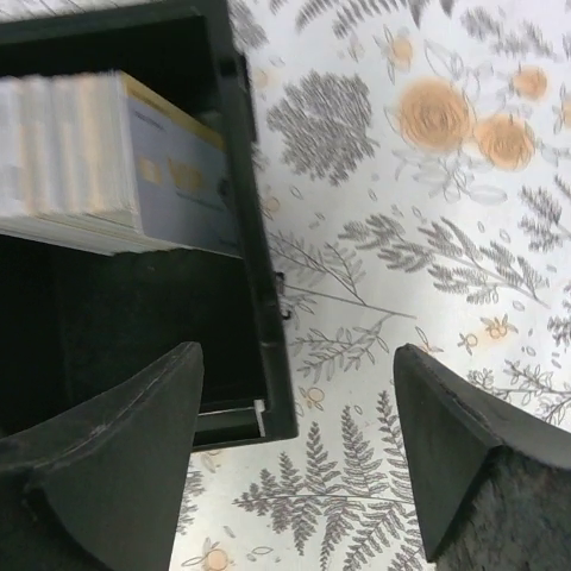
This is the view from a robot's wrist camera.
Input: What is the lateral distance, with direction, from the gripper tips to the black box seen at (58, 318)? Report lengths in centimeters. No need to be exact.
Output: Approximately 12 cm to the left.
Input: How much approach distance remains between the fingertips and the black box seen at (58, 318)? Report lengths in centimeters. No need to be exact.
Output: About 7 cm.
